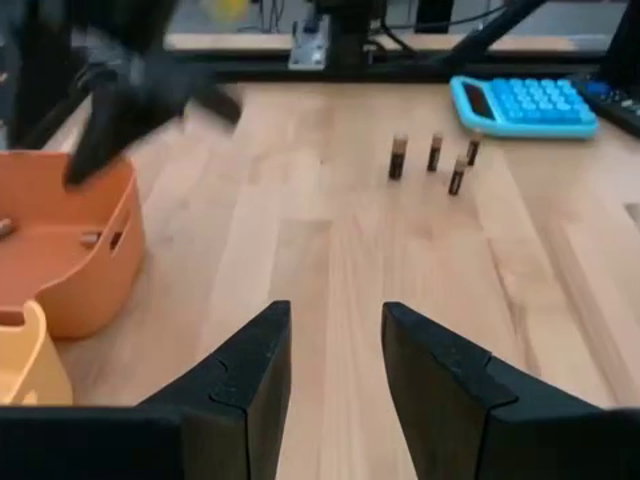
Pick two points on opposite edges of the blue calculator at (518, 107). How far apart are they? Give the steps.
Real span ≈ 15.2 cm
Edge pixels: (457, 106), (591, 109)
Span in pixels = √((591 − 457)² + (109 − 106)²) = 134 px
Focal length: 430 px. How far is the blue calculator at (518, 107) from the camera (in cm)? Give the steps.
Distance from the camera = focal length × real span ÷ span in pixels = 430 × 15.2 ÷ 134 = 48.8 cm
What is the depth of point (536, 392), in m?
0.062
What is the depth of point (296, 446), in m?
0.267
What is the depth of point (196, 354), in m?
0.314
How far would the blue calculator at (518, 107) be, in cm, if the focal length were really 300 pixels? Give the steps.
Distance from the camera = focal length × real span ÷ span in pixels = 300 × 15.2 ÷ 134 = 34.0 cm
